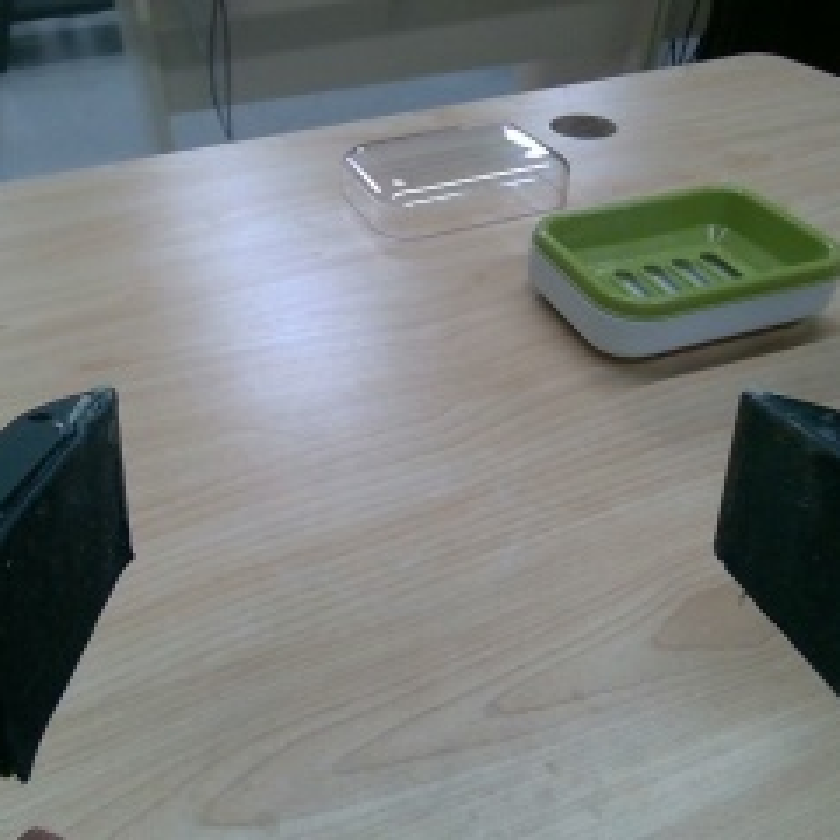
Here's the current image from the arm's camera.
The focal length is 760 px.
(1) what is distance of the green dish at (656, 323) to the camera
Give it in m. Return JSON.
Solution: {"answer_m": 0.335}
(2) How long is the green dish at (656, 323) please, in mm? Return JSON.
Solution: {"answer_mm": 140}
